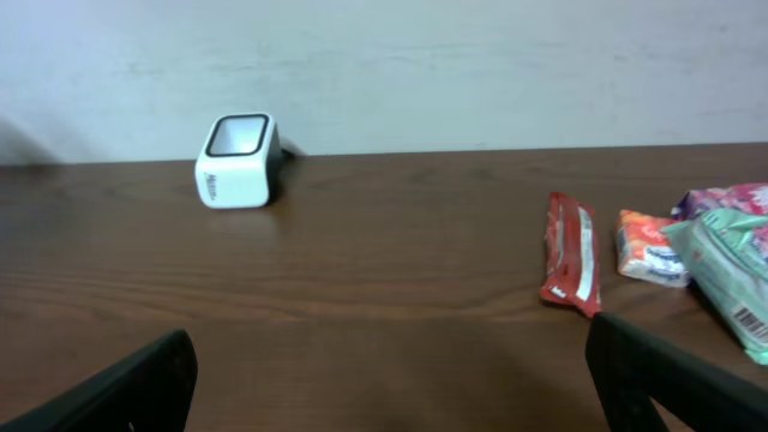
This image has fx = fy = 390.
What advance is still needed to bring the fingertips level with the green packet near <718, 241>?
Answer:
Roughly 183 mm.
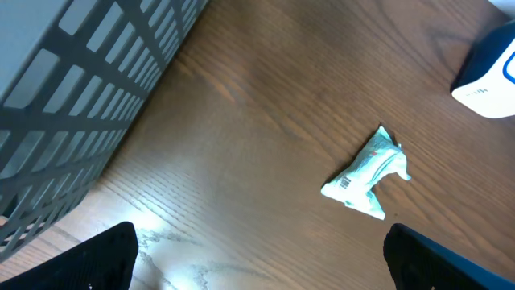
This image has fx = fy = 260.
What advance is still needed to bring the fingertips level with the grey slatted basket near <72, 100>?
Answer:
Roughly 68 mm.
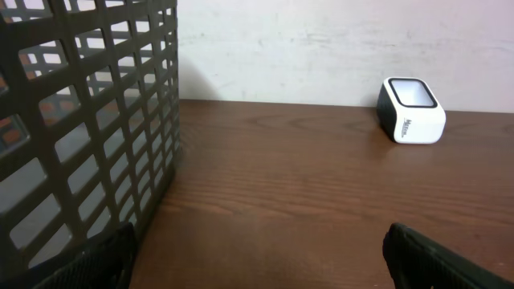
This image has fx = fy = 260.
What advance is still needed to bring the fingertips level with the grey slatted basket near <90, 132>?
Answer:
Roughly 79 mm.
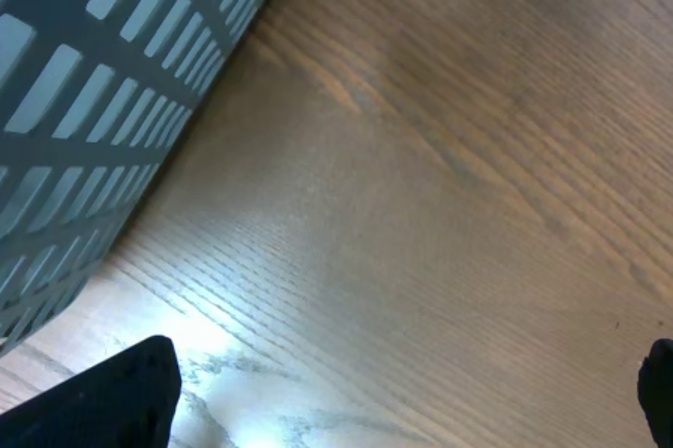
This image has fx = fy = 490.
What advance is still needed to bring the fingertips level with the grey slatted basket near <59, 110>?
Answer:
Roughly 68 mm.
